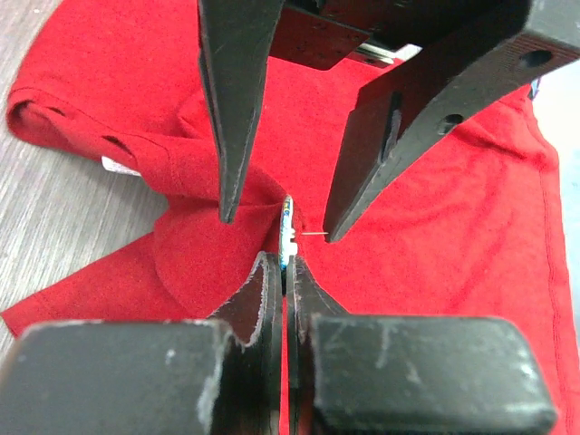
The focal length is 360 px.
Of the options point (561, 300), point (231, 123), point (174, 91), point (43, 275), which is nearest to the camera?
point (231, 123)

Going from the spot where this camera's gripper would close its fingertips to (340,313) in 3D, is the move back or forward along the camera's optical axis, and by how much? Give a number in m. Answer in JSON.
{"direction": "back", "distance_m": 0.064}

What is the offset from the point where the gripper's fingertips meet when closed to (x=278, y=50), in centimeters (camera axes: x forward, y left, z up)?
(0.5, 0.2, 9.2)

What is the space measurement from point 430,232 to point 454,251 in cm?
3.4

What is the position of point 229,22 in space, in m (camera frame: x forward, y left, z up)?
(0.091, 0.016, 0.051)

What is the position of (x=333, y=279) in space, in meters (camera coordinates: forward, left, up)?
(0.319, -0.038, -0.054)

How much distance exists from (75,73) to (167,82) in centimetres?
7.2

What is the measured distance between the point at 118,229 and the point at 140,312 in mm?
65

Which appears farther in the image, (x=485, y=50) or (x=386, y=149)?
(x=386, y=149)

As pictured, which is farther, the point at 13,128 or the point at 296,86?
the point at 296,86

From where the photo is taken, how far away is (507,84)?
103 millimetres

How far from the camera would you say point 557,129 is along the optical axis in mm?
515

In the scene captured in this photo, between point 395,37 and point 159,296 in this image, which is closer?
point 395,37

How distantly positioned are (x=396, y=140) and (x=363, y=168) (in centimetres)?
2.1

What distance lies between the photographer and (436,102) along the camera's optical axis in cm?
11.2

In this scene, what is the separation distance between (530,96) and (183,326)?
0.623m

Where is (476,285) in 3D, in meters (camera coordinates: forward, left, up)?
(0.373, -0.195, -0.069)

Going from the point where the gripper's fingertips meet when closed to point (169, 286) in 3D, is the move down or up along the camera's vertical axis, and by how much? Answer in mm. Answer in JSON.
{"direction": "down", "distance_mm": 29}

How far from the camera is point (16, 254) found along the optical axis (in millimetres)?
243

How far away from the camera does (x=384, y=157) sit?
135mm

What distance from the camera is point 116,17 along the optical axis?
31.6 centimetres

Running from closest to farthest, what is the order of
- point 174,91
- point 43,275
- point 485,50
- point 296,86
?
point 485,50 → point 43,275 → point 174,91 → point 296,86

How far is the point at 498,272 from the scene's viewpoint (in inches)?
15.28

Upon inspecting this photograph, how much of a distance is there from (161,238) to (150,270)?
0.096ft

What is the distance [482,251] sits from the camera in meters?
0.389

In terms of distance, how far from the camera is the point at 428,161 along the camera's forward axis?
0.400 m

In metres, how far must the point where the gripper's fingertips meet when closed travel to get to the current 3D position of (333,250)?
0.184
